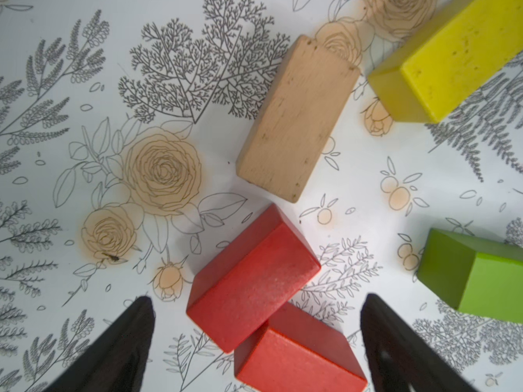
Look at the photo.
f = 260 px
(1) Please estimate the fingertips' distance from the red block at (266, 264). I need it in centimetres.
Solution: 2.4 centimetres in a straight line.
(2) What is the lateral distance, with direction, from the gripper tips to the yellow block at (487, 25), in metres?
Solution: Something like 0.097 metres to the right.
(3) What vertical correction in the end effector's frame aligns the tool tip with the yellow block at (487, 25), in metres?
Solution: Go 0.085 metres up.
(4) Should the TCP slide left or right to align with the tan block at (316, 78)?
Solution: The tan block at (316, 78)? right.
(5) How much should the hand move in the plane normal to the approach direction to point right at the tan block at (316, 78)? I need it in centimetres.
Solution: Move 2.5 centimetres to the right and 6.7 centimetres up.
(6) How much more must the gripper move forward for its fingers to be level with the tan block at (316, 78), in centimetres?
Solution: That'd be 4.8 centimetres.
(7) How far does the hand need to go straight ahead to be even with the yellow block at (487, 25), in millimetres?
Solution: 59 millimetres.
